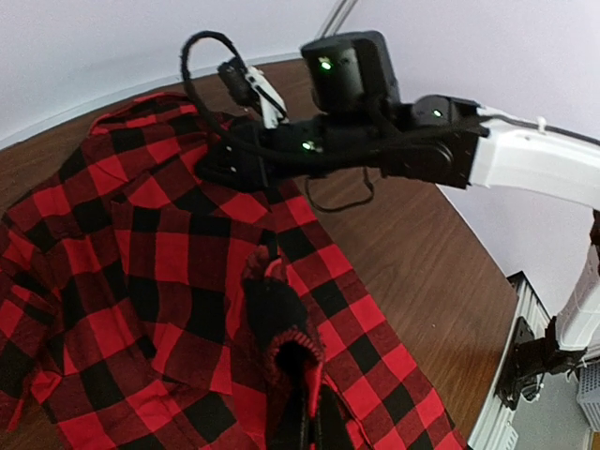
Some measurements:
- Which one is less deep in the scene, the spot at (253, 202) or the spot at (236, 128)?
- the spot at (236, 128)
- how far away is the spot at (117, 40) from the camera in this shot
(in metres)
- 0.308 metres
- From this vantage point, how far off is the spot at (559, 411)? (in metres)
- 0.487 metres
